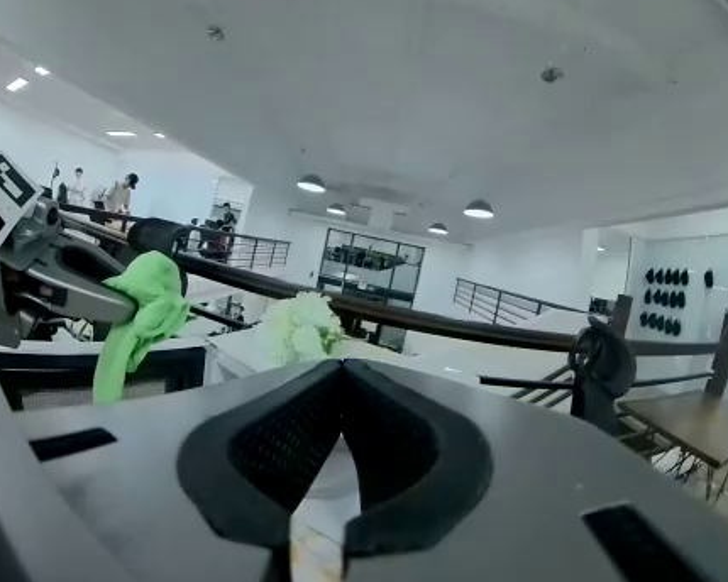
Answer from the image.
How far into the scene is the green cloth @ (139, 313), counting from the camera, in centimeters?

18.9 centimeters from the camera.

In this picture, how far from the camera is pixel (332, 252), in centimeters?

Close to 722.5 centimeters.

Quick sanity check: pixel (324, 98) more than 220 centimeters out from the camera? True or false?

true

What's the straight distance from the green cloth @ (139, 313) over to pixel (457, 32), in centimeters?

roughly 319.9 centimeters

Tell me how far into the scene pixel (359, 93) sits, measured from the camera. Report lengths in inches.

It's 107.5 inches away.

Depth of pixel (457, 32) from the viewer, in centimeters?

169.2 centimeters.

